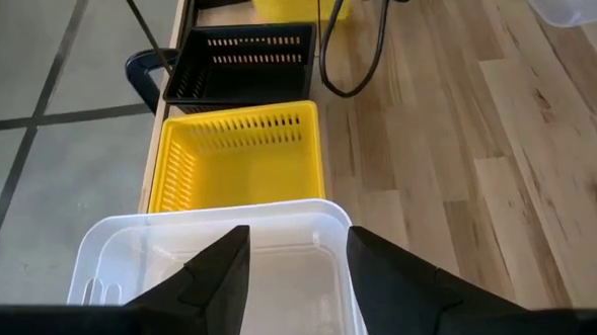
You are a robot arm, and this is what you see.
What's the sideways correction so the jaws line up with the yellow basket @ (239, 158), in meters? Number only. Use signs: + is right. Answer: -0.052
How much distance separates the camera from the yellow basket @ (239, 158), in meters? Number only. Answer: 0.381
